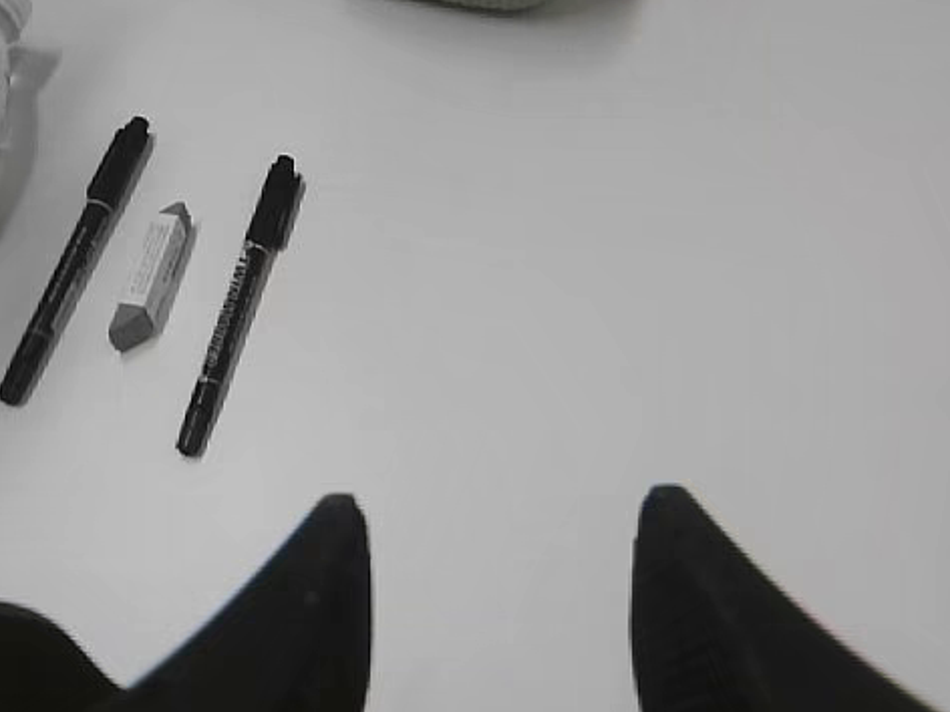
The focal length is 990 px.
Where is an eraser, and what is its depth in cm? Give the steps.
Pixel: (139, 318)
Endpoints: (127, 349), (184, 205)
Apparent size = √((184 − 127)² + (349 − 205)²) = 155 px
True size ≈ 6.3 cm
Distance = focal length × true size ÷ apparent size = 990 × 6.3 ÷ 155 = 40.2 cm
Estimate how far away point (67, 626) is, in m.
0.322
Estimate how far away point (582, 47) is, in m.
0.476
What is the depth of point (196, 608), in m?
0.327
